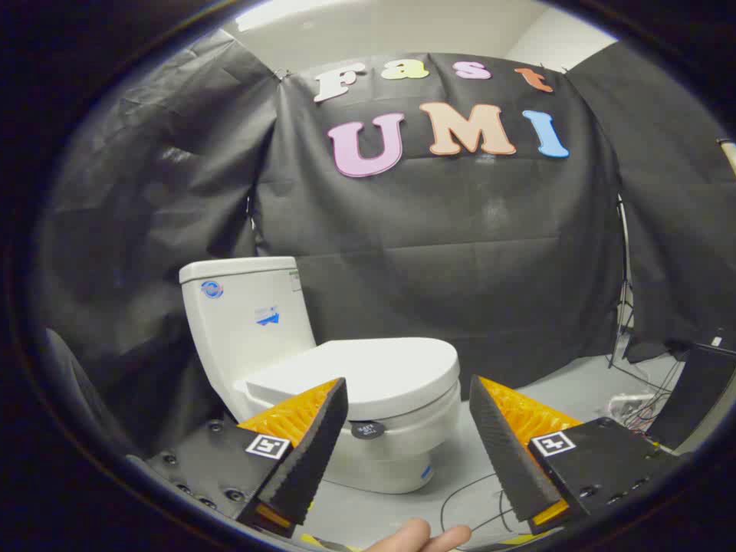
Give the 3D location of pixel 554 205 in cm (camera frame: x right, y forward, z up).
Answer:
(64.9, 68.3, 30.8)

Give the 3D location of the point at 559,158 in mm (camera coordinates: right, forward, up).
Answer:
(709, 662, 553)

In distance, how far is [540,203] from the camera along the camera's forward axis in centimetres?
69.9

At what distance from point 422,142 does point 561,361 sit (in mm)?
1118

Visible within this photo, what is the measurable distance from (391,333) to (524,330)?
47.8cm

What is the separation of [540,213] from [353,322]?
31.48 inches

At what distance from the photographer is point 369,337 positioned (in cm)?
86.0

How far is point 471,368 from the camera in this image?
2.597 feet

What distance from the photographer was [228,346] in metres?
0.462

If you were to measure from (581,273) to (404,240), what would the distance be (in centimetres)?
68.0

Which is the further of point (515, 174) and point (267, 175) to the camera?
point (267, 175)

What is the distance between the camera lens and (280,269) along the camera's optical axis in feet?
2.228

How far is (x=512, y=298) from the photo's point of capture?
743mm

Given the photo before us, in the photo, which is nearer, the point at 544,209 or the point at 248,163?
the point at 544,209

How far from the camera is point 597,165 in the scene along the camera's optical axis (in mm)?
619

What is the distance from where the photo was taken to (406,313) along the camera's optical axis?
0.830 m

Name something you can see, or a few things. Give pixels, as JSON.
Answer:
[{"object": "bowl", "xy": [392, 445]}, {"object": "toilet lid", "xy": [369, 372]}]
